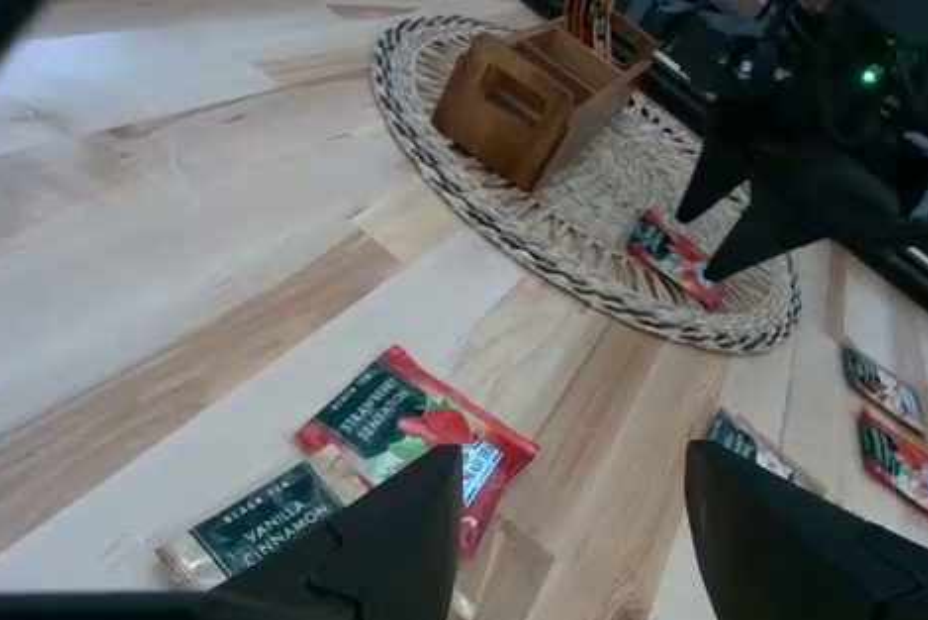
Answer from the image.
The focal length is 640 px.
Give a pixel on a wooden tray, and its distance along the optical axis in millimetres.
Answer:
<527, 90>, 373 mm
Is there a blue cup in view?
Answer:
nope
